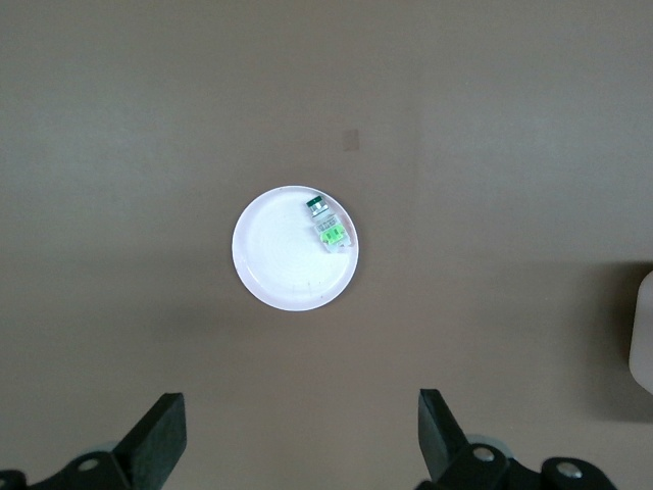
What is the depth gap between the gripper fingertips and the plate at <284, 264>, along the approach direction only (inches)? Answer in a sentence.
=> Only counting the approach direction, the plate at <284, 264> is forward of the fingertip plane by 17.1 inches.
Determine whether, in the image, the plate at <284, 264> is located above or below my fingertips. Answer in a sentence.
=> The plate at <284, 264> appears above the fingertips in the image.
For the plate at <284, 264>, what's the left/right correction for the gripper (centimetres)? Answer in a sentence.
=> With respect to the gripper tips, the lateral displacement of the plate at <284, 264> is 5.9 centimetres to the left.
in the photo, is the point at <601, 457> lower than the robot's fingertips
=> Yes.
